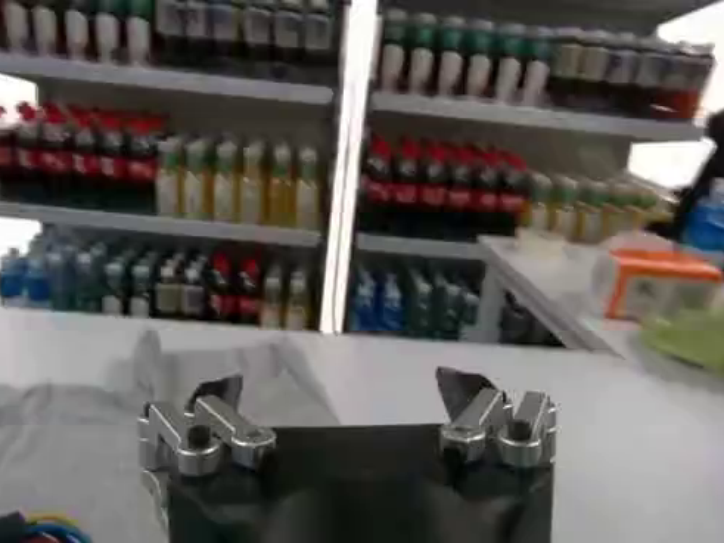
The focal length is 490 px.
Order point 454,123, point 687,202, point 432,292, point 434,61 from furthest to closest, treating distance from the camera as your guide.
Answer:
1. point 454,123
2. point 432,292
3. point 434,61
4. point 687,202

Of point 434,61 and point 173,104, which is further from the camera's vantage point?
point 173,104

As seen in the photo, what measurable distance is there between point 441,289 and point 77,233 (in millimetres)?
1109

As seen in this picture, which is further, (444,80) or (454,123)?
(454,123)

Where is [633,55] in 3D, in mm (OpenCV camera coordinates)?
(673, -537, 1260)

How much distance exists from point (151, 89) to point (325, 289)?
33.22 inches

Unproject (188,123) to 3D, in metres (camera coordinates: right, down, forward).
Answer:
(-0.545, -0.461, 1.495)

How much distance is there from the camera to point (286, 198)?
126.9cm

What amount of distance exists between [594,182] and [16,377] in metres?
1.382

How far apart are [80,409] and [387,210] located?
1029mm

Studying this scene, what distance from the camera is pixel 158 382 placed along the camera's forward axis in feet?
1.401

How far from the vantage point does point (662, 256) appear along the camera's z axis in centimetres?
76.1

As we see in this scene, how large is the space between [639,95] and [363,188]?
2.477 feet

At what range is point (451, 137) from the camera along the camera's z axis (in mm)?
1566

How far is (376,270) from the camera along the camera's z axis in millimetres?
1513

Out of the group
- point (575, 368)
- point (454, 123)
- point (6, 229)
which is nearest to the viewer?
point (575, 368)

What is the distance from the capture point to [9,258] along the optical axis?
1.284m

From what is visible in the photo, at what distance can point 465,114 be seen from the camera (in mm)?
1260

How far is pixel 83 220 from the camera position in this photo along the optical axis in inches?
47.47

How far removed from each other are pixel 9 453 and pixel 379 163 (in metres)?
1.071

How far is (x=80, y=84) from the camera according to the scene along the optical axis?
1433 millimetres

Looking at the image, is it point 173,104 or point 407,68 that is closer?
point 407,68

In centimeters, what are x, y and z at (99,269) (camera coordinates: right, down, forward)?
(-72.0, -0.6, 128.9)
